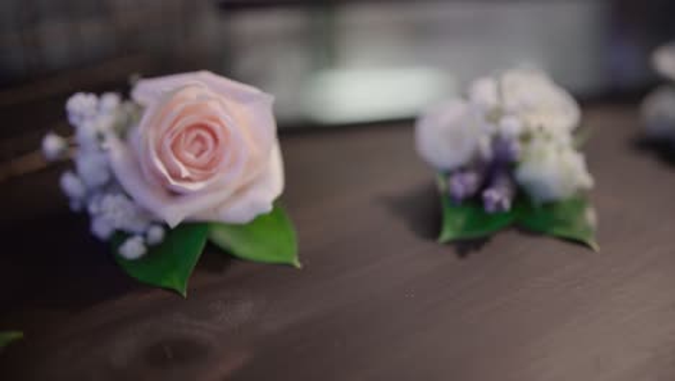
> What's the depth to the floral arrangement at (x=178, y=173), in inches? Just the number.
12
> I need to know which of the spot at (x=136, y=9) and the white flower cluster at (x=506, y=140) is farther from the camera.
spot at (x=136, y=9)
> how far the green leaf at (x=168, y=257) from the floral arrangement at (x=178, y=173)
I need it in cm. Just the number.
3
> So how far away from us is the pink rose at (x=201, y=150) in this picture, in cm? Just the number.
31
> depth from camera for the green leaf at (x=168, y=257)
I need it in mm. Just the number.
314
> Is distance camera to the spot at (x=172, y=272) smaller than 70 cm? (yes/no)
Yes
